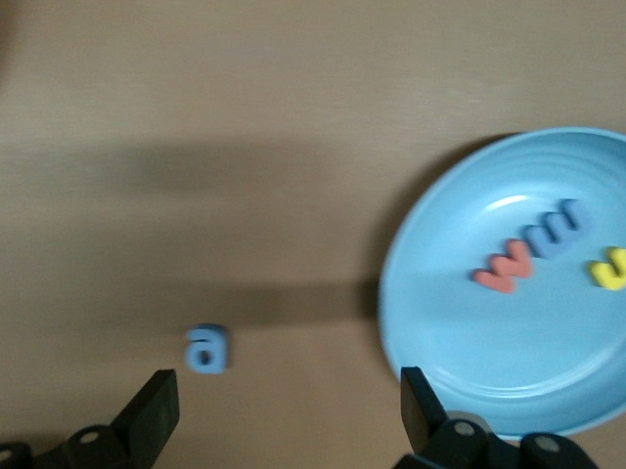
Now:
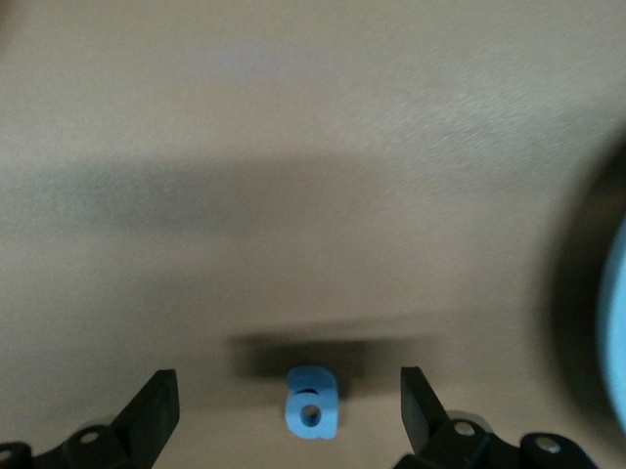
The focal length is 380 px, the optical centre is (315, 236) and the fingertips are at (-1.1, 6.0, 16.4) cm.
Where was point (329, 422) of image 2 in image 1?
[218, 362]
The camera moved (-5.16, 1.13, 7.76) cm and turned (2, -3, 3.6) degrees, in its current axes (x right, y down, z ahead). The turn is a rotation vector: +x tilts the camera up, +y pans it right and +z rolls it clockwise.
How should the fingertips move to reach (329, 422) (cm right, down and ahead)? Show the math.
In image 1: (218, 362)
Lens distortion: small
With the camera's turn undone = (218, 362) rotated by (-2, 3, -3.6) degrees = (246, 381)
Parallax in x = 246 − 329 = -83 px
Pixels from centre = 246 − 315 = -69 px
Depth = (focal length × move right − pixels from centre × move ahead) ÷ parallax = (380 × (-5.16) − (-69) × 7.76) ÷ (-83) = (-1960.8 − (-535.44)) ÷ (-83) = -1425.36 ÷ (-83) = 17.2 cm
Right of the camera = (x − centre x) × depth ÷ focal length = (329 − 315) × 17.2 ÷ 380 = 0.6 cm
Down from the camera = (y − centre y) × depth ÷ focal length = (422 − 236) × 17.2 ÷ 380 = 8.4 cm
From the fingertips = (right, down, depth) − fingertips = (0.6, 8.4, 17.2) − (-1.1, 6.0, 16.4) = (1.7, 2.4, 0.8) cm
Between the fingers? no
